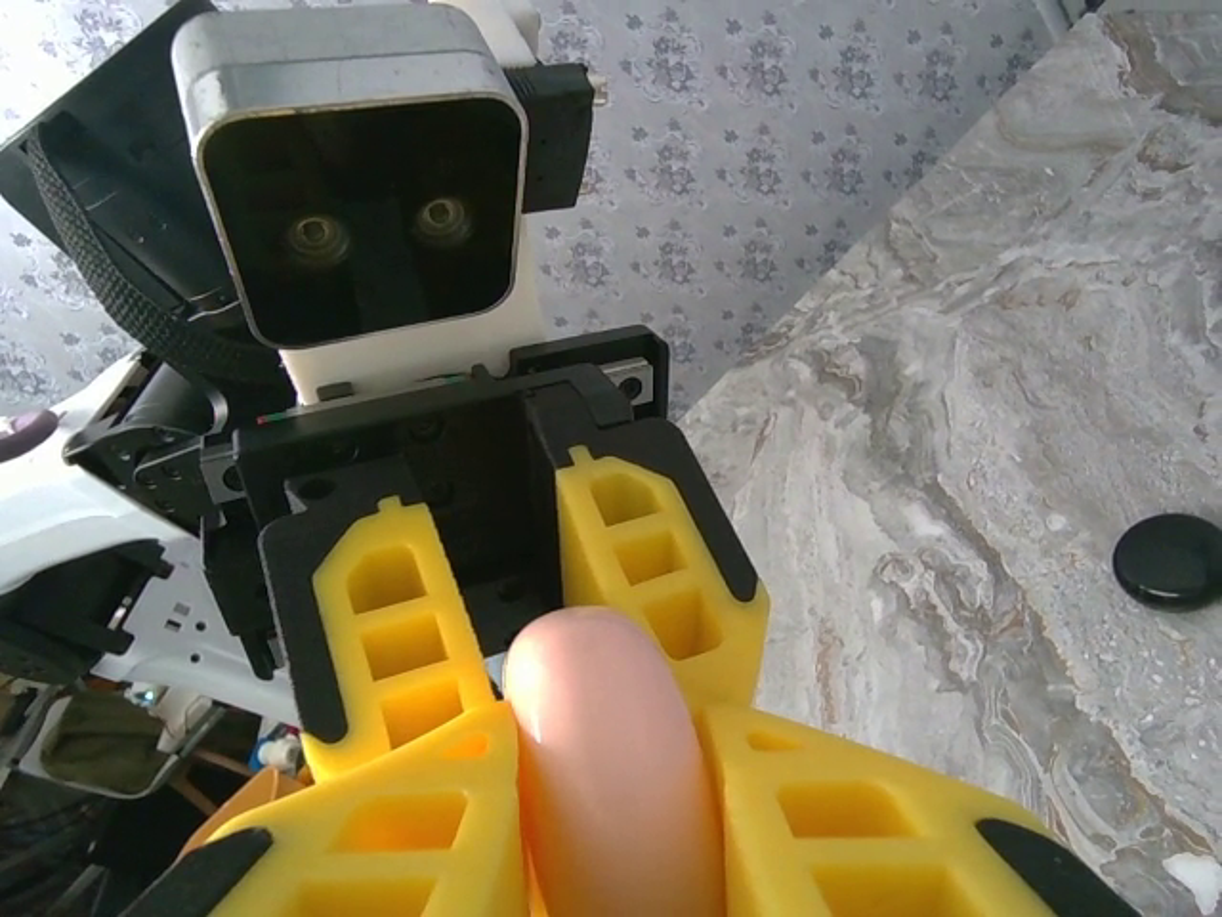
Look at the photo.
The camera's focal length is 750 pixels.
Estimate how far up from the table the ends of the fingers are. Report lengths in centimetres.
33.3 cm

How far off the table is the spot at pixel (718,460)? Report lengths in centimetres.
0.0 cm

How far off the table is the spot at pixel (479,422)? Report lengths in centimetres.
35.3 cm

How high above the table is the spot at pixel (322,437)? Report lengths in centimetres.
37.4 cm

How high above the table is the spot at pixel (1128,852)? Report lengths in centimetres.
0.0 cm

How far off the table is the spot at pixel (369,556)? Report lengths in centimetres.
36.4 cm

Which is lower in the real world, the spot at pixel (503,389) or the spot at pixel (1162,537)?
The spot at pixel (1162,537)

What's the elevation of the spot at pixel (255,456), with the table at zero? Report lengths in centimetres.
38.0 cm

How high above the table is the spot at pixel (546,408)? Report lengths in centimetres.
34.7 cm

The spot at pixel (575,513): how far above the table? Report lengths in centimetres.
34.2 cm

